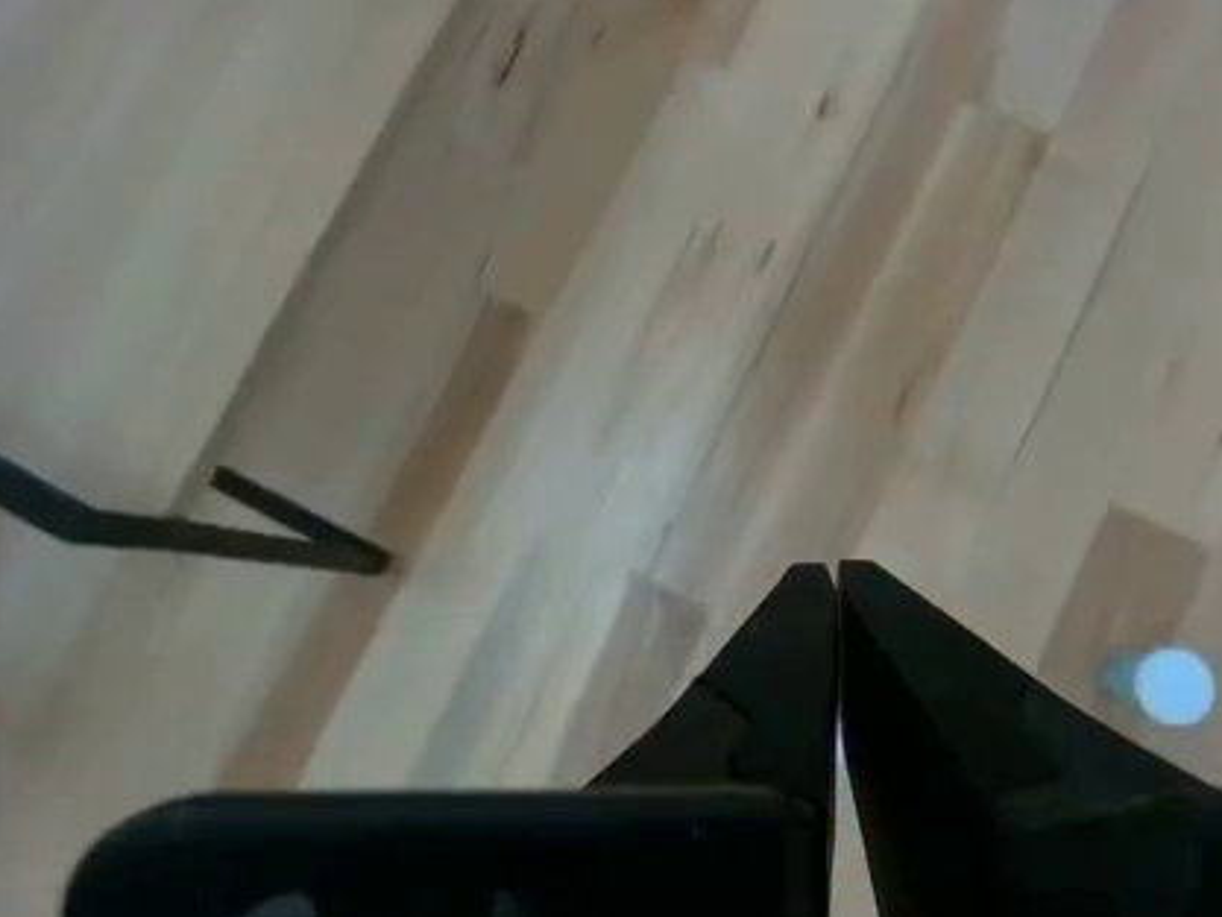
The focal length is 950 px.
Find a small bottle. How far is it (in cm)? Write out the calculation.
Position in the image: (1158, 681)
Opposite edges: (1158, 648), (1158, 725)
Size in the image = 725 − 648 = 77 px
Actual size ≈ 2.6 cm
Depth = focal length × actual size / size in the image = 950 × 2.6 / 77 = 32.1 cm
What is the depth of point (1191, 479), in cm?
40.5
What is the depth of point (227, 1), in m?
0.318
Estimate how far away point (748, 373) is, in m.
0.432
